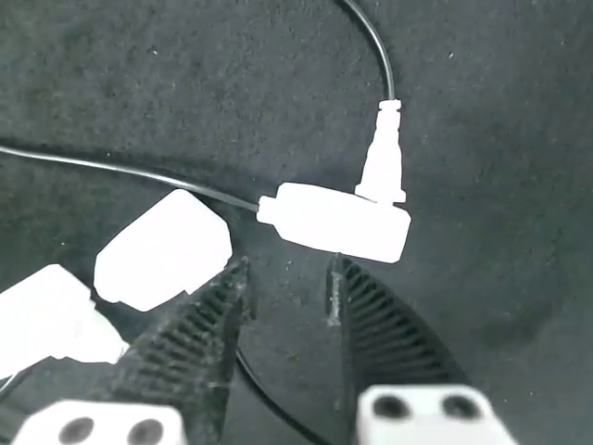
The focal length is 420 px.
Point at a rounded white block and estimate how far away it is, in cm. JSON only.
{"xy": [162, 246], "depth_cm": 16.3}
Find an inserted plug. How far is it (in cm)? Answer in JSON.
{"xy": [384, 158], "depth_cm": 16.4}
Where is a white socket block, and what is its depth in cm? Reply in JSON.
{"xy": [338, 222], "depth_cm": 16.0}
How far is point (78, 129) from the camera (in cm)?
16.3
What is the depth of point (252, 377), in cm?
20.6
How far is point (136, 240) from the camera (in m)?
0.16
